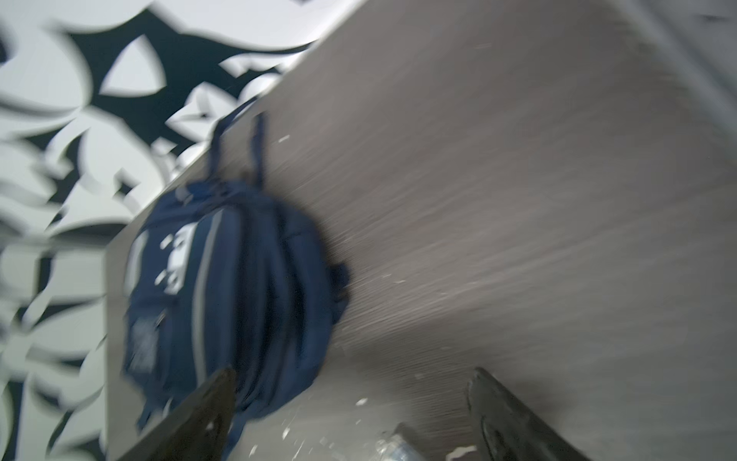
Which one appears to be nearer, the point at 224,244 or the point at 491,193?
the point at 491,193

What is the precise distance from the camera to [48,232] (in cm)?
67.4

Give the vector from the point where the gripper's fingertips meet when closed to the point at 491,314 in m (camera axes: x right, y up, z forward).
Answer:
(0.139, -0.027, 0.165)

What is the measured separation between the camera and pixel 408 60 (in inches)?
13.68

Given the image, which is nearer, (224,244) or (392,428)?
(392,428)

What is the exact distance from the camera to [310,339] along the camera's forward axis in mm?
292

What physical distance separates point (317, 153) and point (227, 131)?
255 millimetres

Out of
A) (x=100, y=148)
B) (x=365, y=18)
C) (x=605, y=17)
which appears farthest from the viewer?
(x=100, y=148)

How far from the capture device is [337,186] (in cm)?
37.6

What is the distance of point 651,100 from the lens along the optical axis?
22.3 centimetres

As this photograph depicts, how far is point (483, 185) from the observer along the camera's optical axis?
0.280 m

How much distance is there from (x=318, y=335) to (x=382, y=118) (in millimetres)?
276

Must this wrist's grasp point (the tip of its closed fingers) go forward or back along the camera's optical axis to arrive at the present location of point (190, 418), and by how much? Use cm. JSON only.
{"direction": "back", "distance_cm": 2.6}

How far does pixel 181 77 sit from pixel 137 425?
2.231 ft

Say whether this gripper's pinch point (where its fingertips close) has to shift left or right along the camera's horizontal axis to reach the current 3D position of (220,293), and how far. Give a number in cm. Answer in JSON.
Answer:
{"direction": "left", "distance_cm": 16.1}

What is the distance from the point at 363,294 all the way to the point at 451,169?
7.02 inches

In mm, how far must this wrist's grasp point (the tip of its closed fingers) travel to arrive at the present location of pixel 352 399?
268

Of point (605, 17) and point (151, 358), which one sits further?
point (151, 358)

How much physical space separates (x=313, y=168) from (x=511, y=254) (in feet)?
0.942

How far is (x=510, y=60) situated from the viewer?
11.18 inches

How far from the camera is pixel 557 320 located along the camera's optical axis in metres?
0.233

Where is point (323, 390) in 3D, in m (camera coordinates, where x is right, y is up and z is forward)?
(-0.041, -0.196, 0.343)

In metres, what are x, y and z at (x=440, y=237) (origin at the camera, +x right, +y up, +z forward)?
(0.098, -0.007, 0.294)

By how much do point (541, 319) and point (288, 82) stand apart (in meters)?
0.490

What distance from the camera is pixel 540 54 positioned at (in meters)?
0.270

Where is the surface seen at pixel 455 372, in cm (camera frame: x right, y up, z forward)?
(10.5, -13.7, 26.9)

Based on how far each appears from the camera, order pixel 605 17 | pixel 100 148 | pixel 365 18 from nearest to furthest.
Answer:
1. pixel 605 17
2. pixel 365 18
3. pixel 100 148
